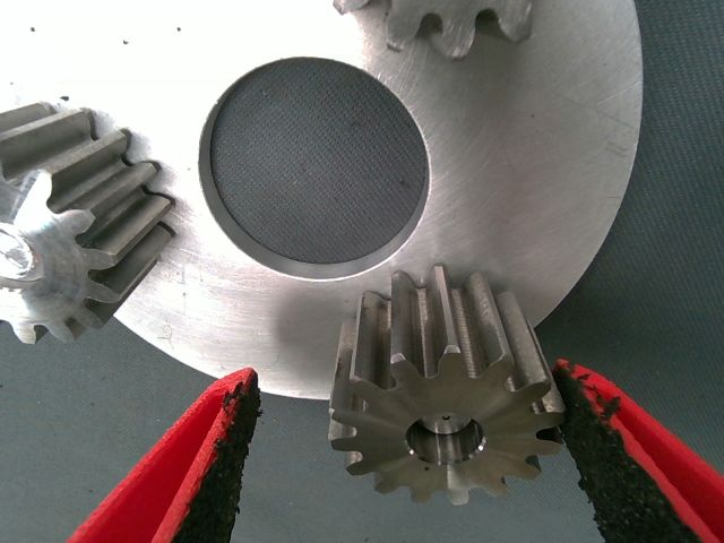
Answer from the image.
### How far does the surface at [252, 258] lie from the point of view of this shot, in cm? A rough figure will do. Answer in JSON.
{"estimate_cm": 11}

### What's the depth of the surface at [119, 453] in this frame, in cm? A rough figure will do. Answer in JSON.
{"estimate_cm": 16}

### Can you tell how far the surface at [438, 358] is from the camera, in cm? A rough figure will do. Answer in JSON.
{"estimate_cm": 8}

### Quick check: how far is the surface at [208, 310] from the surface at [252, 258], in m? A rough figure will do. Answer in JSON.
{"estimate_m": 0.02}

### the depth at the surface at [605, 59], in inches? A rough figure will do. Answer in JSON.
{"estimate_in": 3}

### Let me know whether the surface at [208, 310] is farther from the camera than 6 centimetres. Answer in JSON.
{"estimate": true}

